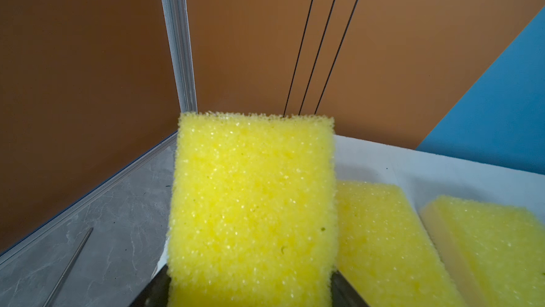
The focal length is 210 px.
wrist-cam end effector alignment to the yellow sponge located at (252, 200) = 0.1 cm to the left; 3.8 cm up
the yellow sponge located at (252, 200) range from camera = 8.0 cm
